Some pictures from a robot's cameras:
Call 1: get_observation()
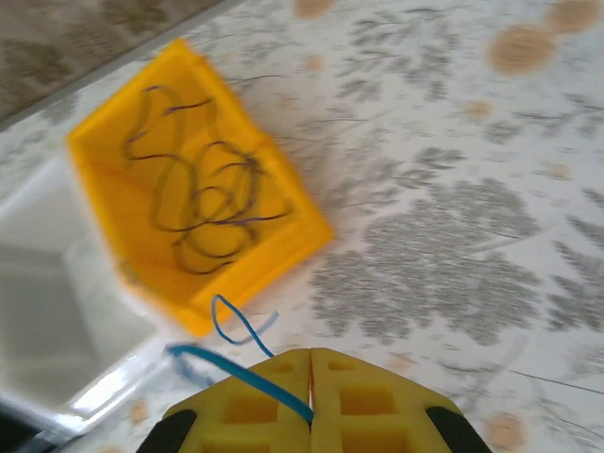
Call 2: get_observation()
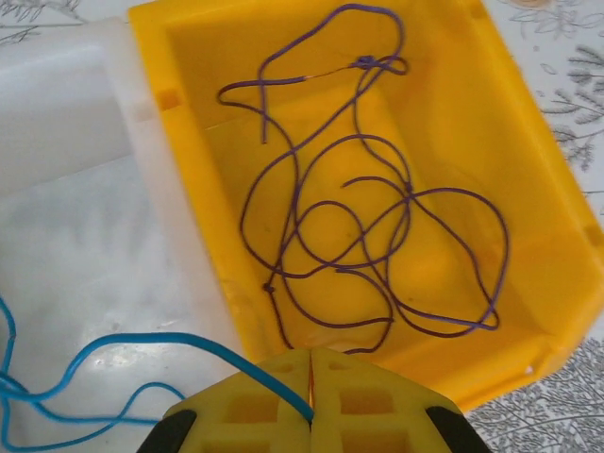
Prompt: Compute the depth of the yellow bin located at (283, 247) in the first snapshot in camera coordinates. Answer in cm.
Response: About 24.0 cm

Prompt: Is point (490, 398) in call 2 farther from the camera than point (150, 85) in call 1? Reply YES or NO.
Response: NO

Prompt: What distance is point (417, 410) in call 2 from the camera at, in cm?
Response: About 6.2 cm

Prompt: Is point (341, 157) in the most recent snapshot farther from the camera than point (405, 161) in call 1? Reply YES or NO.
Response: NO

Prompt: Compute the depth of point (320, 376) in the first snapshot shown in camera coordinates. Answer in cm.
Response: About 7.5 cm

